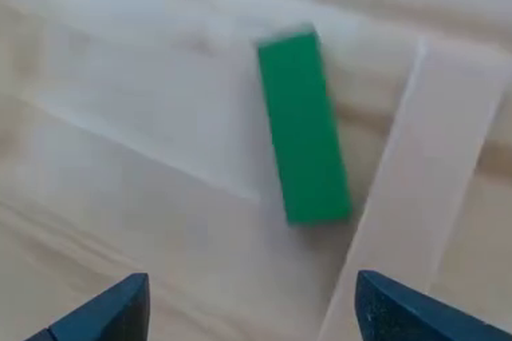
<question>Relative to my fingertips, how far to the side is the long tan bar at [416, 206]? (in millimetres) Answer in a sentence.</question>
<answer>Relative to the jaws, the side-to-side position of the long tan bar at [416, 206] is 60 millimetres to the right.</answer>
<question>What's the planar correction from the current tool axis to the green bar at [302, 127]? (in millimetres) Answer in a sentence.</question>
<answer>The sideways and vertical offset from the gripper's axis to the green bar at [302, 127] is 23 millimetres to the right and 28 millimetres up.</answer>
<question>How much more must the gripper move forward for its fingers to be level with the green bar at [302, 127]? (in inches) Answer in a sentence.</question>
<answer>Ignoring sideways offset, the green bar at [302, 127] is ahead of the fingertips along the gripper's axis by 2.9 inches.</answer>
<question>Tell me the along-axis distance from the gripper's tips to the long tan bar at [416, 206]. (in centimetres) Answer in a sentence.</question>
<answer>The forward offset of the long tan bar at [416, 206] from the gripper's fingertips along the gripper's pointing direction is 4.9 centimetres.</answer>
